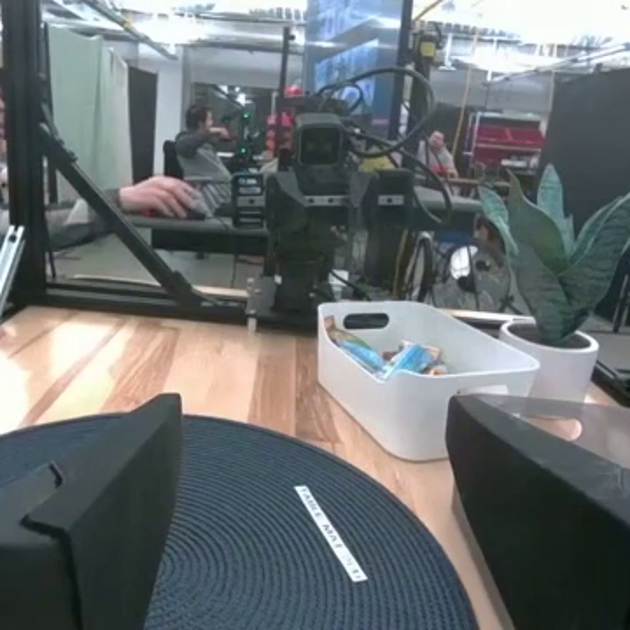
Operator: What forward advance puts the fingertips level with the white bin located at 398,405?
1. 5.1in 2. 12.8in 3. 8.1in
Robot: 2
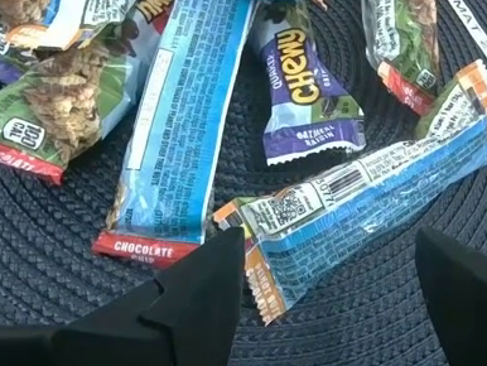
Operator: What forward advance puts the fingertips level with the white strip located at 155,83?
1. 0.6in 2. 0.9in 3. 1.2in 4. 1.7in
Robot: 4
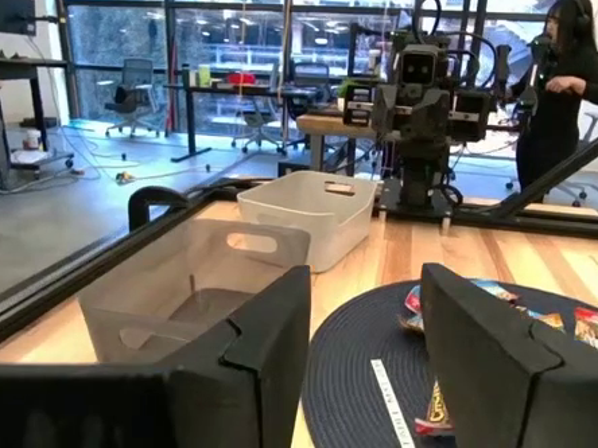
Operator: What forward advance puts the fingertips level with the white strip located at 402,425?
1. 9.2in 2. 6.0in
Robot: 2
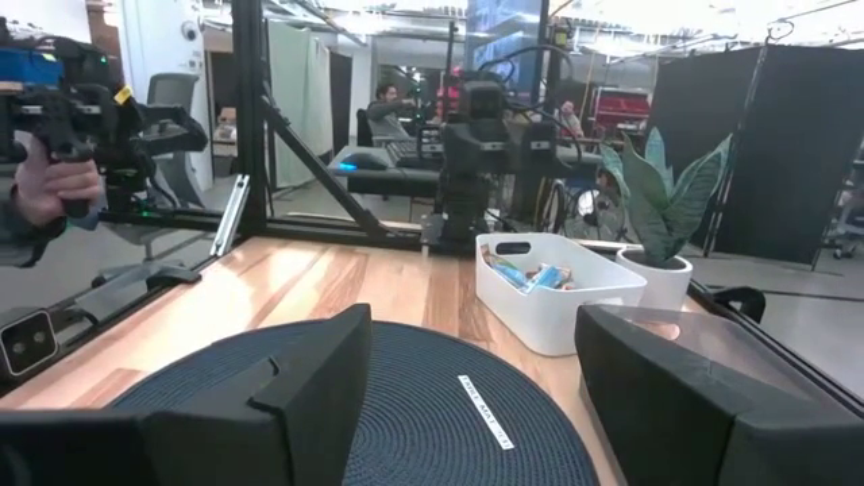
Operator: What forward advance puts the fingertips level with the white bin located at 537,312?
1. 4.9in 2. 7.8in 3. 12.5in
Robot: 3
